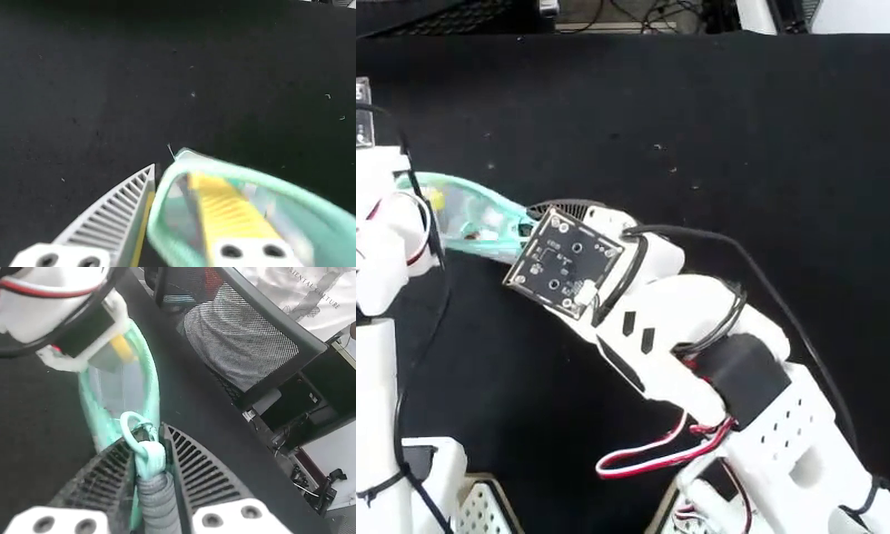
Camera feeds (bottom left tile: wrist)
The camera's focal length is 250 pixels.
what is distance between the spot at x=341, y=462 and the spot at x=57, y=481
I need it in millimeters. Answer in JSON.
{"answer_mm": 1789}
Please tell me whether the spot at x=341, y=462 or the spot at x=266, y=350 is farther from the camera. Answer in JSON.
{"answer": "spot at x=341, y=462"}
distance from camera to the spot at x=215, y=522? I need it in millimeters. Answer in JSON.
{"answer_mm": 74}
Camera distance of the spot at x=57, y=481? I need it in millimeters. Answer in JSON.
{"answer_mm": 296}
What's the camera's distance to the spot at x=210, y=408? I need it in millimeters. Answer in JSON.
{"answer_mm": 507}
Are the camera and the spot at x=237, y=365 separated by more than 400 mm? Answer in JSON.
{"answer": true}
